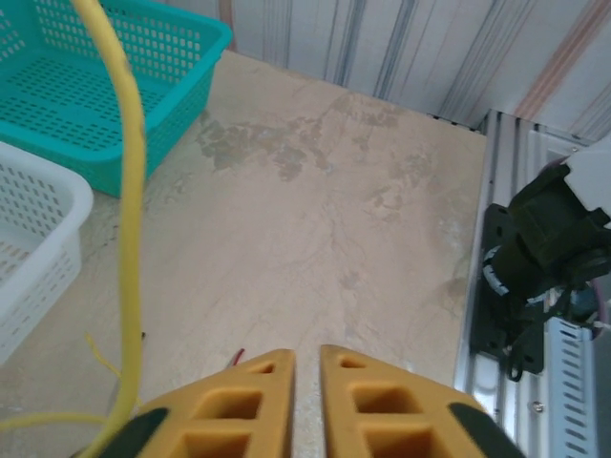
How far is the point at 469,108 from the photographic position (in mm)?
609

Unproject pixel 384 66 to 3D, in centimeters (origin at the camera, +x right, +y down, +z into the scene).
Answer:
(13.5, -26.3, 60.8)

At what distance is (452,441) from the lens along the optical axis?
0.054 meters

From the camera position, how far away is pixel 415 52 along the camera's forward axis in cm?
57.5

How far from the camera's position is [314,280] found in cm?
39.1

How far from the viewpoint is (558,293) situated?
0.416m

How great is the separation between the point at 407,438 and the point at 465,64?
0.620m

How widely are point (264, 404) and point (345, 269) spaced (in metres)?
0.341

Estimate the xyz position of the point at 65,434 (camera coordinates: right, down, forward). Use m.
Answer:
(-0.186, 0.164, 0.290)

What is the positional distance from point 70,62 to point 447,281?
59.6cm

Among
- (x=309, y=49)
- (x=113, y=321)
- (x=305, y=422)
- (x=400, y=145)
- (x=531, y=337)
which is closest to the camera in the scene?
(x=305, y=422)

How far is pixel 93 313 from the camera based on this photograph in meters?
0.345

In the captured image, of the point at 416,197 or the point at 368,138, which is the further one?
the point at 368,138

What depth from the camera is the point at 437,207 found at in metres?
0.468

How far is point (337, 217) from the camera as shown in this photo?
441mm

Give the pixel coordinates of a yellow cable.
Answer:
(132, 191)

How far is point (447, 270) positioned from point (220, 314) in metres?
0.251

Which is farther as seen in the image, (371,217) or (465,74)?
(465,74)

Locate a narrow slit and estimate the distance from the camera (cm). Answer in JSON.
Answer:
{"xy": [305, 351], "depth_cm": 34.7}
